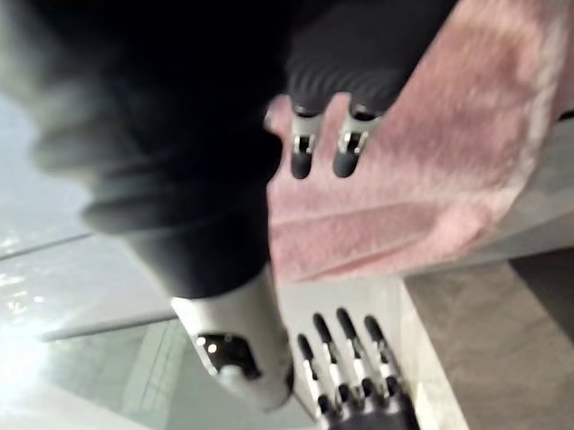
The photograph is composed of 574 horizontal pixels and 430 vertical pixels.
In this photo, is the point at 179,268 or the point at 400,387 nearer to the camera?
the point at 179,268

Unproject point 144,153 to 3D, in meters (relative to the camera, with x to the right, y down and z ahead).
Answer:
(-0.025, -0.011, 0.047)

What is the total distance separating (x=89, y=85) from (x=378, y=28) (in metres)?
0.066

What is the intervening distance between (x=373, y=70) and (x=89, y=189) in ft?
0.282

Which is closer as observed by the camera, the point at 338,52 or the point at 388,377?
the point at 338,52

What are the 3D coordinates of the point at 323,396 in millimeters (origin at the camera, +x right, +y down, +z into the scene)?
(35, 172, 251)

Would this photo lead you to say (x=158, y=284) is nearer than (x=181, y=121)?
No

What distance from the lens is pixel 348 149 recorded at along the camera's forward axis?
0.536 feet

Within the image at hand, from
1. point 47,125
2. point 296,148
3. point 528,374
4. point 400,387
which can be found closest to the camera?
point 47,125

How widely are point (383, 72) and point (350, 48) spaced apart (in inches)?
0.81

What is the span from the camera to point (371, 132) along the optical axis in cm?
15.1

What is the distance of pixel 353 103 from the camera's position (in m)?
0.126

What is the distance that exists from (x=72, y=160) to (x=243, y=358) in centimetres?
6.9

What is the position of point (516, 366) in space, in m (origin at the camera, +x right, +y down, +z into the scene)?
(0.294, 0.194, 0.343)

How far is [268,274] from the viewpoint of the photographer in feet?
0.258

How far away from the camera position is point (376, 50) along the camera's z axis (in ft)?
0.258

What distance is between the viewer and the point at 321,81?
3.72 inches

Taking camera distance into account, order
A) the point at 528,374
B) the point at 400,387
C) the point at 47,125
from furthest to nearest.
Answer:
the point at 528,374
the point at 400,387
the point at 47,125

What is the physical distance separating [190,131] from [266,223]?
0.105 ft

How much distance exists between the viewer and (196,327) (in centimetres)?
7.7

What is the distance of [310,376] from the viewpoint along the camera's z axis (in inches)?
10.90

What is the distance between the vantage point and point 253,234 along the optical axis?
68 millimetres

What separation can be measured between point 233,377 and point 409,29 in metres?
0.114
